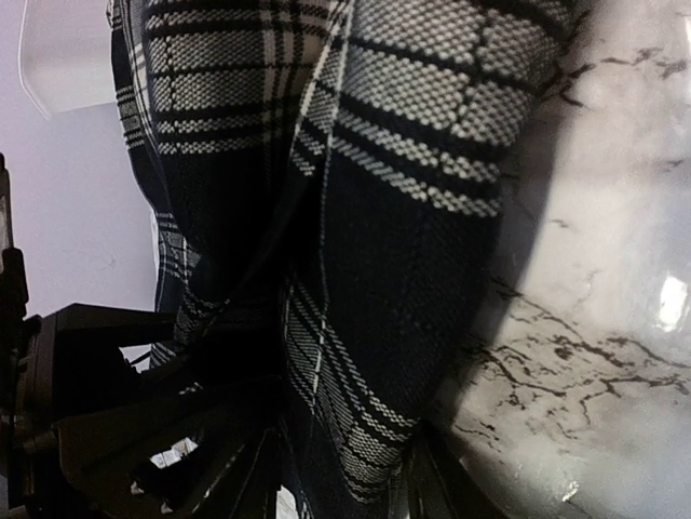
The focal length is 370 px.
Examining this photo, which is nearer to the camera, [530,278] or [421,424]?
[530,278]

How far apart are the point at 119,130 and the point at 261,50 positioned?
62.4 cm

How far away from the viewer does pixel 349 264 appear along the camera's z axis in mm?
71

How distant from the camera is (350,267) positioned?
0.07 meters

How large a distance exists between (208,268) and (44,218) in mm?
655

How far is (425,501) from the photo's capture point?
0.07 m

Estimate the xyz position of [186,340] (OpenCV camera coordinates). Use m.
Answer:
(-0.055, 0.030, 0.126)

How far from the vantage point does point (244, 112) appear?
0.242 feet

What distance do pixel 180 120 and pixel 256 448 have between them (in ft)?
0.25

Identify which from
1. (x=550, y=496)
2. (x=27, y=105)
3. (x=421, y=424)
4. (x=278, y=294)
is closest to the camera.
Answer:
(x=550, y=496)

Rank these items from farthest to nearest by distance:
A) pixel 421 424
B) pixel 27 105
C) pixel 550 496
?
1. pixel 27 105
2. pixel 421 424
3. pixel 550 496

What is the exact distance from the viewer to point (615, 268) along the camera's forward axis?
0.161 feet

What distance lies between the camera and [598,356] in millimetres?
53

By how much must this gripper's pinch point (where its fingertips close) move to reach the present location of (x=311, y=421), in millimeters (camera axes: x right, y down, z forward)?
(-9, -1, 14)

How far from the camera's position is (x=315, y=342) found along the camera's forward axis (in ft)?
0.31

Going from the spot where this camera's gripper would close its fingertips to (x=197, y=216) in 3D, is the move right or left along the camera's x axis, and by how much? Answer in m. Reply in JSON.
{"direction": "left", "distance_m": 0.034}

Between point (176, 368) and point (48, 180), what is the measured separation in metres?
0.62

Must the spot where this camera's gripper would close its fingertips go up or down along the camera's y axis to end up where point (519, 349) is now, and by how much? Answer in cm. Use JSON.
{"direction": "up", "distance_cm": 3.3}

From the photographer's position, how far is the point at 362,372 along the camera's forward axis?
75mm

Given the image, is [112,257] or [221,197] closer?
[221,197]

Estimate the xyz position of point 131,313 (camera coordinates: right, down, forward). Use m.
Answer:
(-0.083, 0.023, 0.134)

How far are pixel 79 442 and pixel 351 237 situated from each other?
9.7 cm

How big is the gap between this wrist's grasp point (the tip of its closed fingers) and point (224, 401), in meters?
0.04

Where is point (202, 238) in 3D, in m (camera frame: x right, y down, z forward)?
(-0.033, -0.005, 0.087)

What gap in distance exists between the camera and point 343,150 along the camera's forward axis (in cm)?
6.3

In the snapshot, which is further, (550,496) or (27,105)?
(27,105)

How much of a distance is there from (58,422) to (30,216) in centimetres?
63.9
